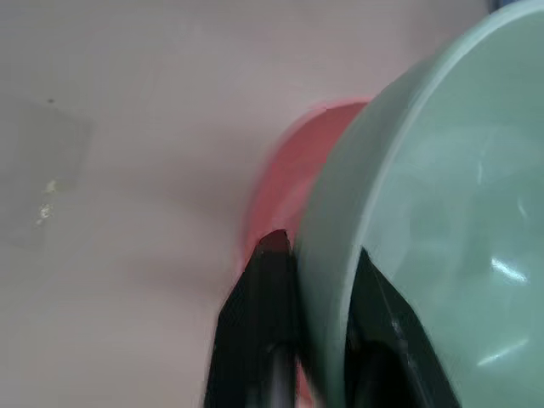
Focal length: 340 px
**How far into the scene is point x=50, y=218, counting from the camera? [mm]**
around 156 mm

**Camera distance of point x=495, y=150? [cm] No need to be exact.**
around 12 cm

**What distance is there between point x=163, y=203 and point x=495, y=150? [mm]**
around 150 mm

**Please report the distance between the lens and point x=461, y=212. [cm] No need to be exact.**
around 13 cm

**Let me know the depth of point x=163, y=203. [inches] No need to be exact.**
around 7 in

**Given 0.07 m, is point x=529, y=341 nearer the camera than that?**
no

